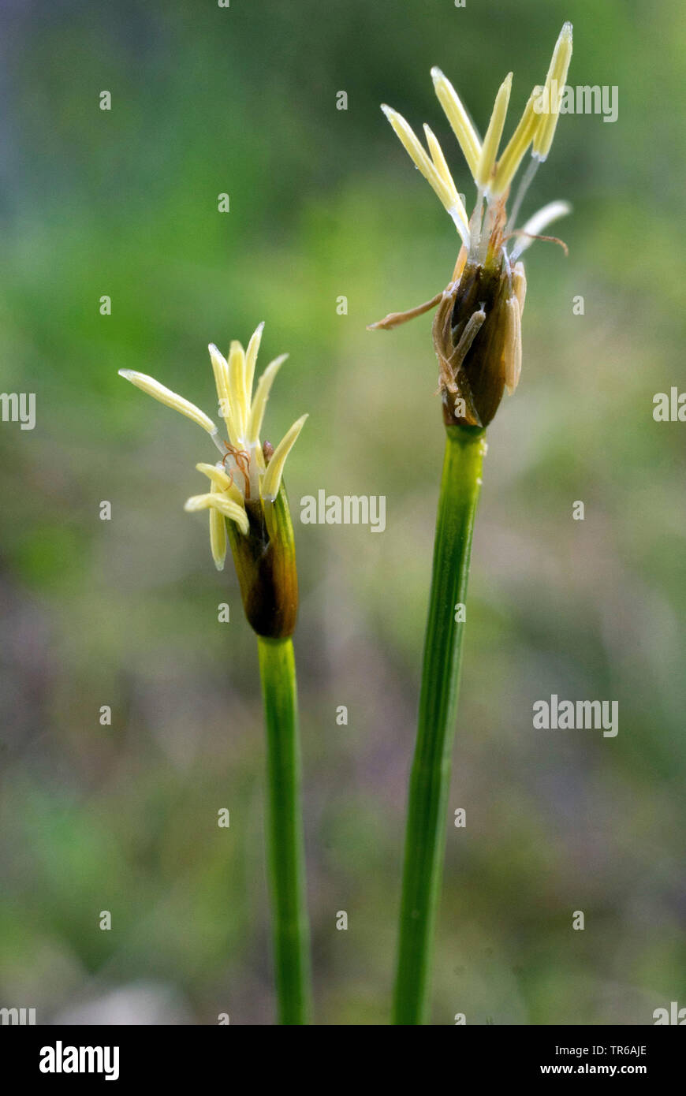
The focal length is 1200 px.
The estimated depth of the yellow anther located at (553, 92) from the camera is 4.2cm.
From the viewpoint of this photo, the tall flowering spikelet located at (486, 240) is 4.3cm away.
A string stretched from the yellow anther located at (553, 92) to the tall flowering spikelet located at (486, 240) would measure 0.5cm.
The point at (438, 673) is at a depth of 4.5cm.
